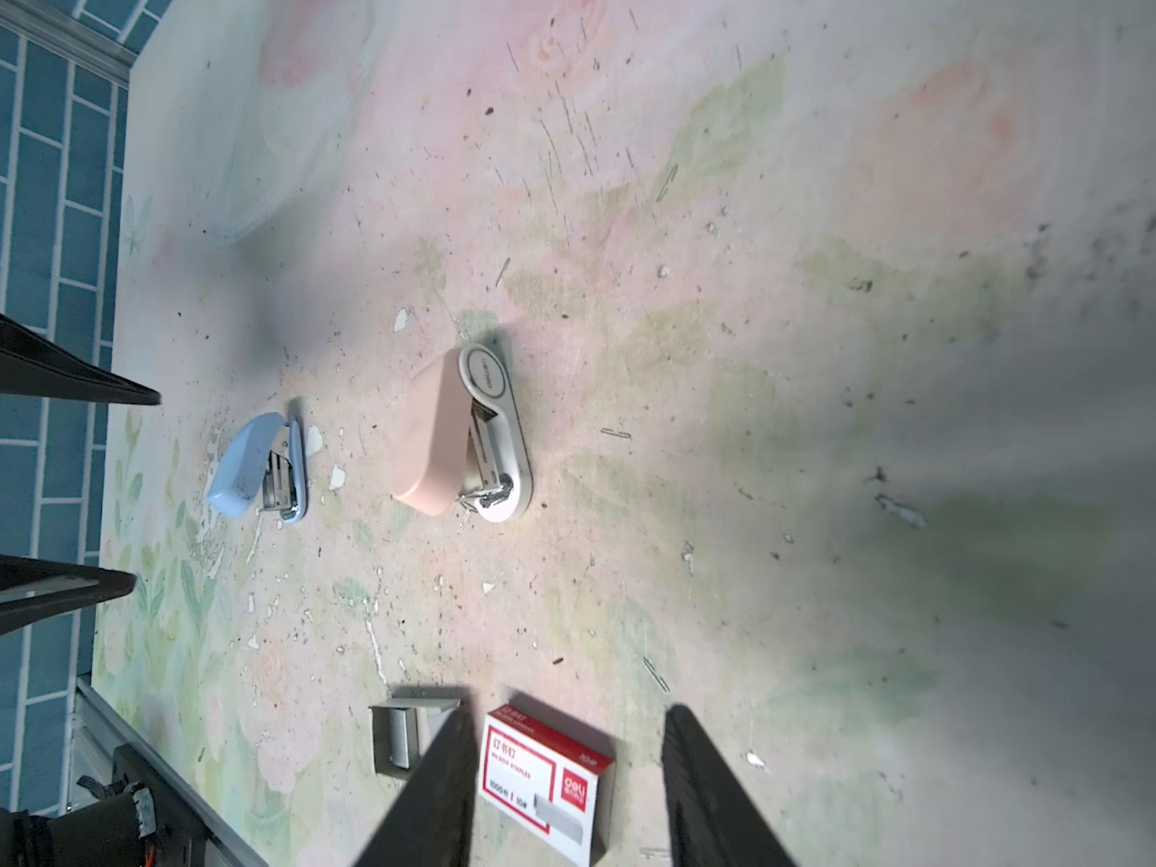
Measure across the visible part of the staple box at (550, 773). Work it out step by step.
Real size ≈ 3.5 cm
Endpoints: (522, 826), (570, 737)
Apparent size = √((570 − 522)² + (826 − 737)²) = 101 px
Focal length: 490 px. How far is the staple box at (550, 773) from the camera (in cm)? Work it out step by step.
Distance from the camera = focal length × real size / apparent size = 490 × 3.5 / 101 = 17.0 cm
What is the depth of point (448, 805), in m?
0.07
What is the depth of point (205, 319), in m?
0.41
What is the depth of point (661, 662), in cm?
16.2
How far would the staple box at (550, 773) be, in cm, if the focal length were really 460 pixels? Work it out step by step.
Distance from the camera = focal length × real size / apparent size = 460 × 3.5 / 101 = 15.9 cm
